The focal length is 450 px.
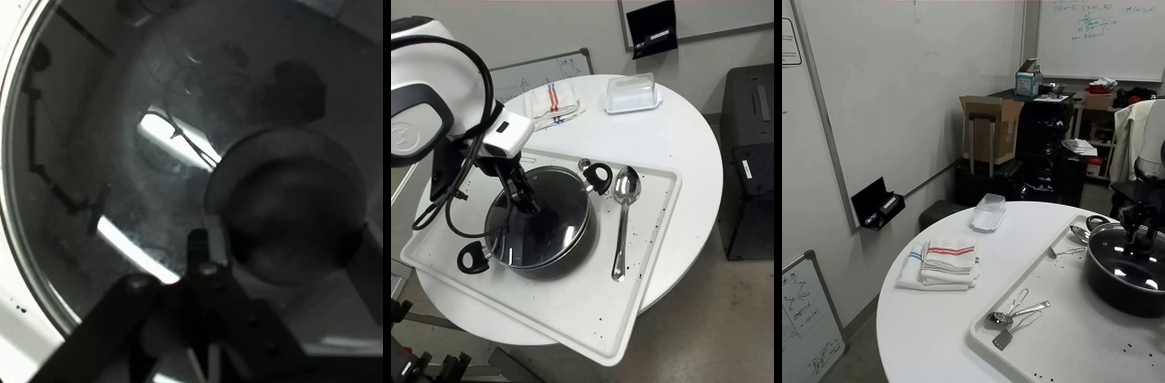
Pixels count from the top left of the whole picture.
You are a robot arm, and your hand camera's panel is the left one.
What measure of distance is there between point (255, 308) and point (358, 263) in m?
0.071

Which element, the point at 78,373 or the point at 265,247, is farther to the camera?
the point at 265,247

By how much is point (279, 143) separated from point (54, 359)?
0.333ft

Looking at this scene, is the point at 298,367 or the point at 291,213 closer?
the point at 298,367

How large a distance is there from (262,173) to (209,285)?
0.163ft

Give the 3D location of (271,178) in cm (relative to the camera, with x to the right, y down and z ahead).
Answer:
(2.7, -0.4, 15.0)

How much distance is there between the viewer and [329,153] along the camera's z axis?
15.6cm

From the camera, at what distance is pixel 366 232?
15.4cm

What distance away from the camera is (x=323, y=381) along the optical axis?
3.01 inches

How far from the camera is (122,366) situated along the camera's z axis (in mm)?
94

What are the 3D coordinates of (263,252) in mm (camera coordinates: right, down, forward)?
(25, 21, 154)

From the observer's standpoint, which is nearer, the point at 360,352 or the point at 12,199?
the point at 360,352

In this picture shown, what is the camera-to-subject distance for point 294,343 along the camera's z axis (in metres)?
0.090

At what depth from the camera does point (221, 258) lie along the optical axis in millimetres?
134

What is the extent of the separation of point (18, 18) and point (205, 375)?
26.2cm

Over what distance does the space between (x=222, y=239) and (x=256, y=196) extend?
0.064 feet

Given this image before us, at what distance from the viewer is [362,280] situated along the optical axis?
0.504ft

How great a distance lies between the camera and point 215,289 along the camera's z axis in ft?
0.379

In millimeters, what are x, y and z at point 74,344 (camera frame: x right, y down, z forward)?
(-24, 32, 95)

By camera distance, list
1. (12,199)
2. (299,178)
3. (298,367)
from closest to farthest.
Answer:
1. (298,367)
2. (299,178)
3. (12,199)

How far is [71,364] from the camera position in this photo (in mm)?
89

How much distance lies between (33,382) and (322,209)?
101 mm

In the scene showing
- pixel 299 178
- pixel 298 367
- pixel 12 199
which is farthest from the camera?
pixel 12 199
